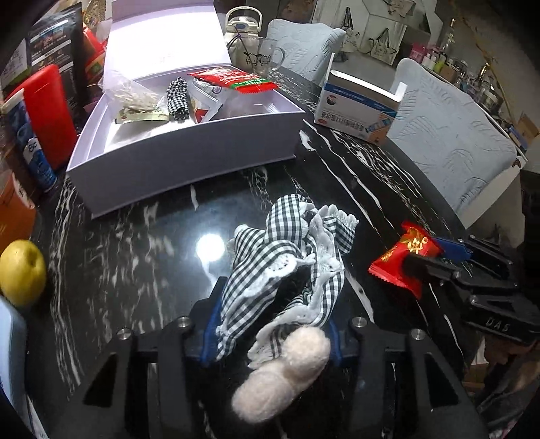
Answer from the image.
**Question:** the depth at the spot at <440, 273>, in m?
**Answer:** The spot at <440, 273> sits about 0.108 m away.

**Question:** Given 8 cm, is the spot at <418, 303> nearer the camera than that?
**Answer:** No

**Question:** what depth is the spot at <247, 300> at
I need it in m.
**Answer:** 0.075 m.

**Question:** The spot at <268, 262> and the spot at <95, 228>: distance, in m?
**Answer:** That's roughly 0.166 m.

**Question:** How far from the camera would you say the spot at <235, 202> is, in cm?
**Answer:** Depth: 17.6 cm.

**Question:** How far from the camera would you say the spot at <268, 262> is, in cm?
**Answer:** Around 8.1 cm.

